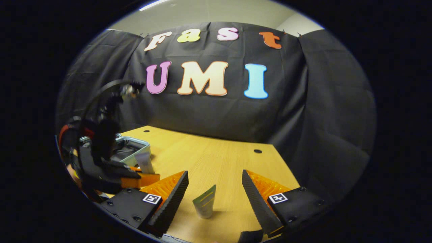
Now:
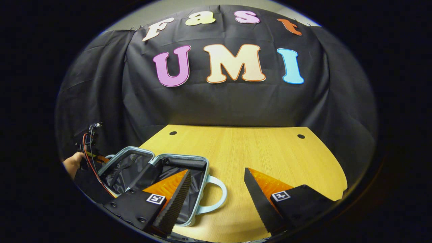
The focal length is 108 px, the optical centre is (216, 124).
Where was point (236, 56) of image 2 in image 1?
[204, 73]
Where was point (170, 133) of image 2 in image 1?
[144, 131]
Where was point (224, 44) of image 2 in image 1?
[198, 61]
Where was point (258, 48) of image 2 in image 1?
[226, 64]
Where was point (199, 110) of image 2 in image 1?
[169, 115]
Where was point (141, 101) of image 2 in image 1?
[132, 102]
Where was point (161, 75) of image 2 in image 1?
[148, 82]
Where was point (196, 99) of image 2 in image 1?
[168, 106]
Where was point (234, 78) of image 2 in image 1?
[198, 91]
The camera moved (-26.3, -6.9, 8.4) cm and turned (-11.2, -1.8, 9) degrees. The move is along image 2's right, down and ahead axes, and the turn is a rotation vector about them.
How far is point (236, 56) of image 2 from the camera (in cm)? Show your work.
Same point in image 1: (204, 73)
Lens distortion: too large to triangulate
Depth by eye ≈ 53.1 cm
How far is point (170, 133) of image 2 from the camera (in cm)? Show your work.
Same point in image 1: (144, 131)
Lens distortion: too large to triangulate
Depth by eye ≈ 71.6 cm
